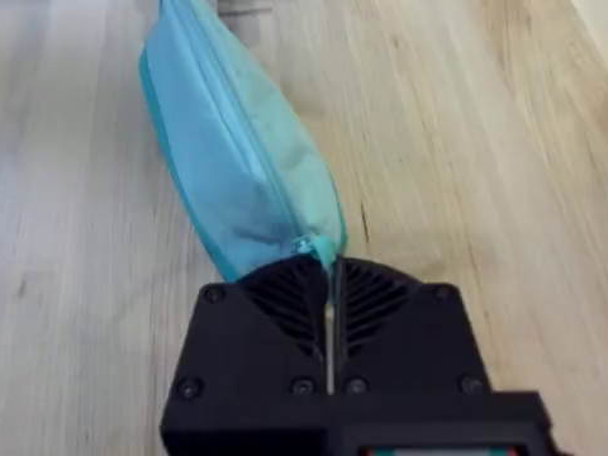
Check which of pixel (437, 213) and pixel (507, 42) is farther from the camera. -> pixel (507, 42)
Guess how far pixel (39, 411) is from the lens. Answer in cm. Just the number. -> 25
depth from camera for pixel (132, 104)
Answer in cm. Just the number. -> 35
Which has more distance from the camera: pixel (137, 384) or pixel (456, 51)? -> pixel (456, 51)
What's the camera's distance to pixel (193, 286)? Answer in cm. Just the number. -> 28
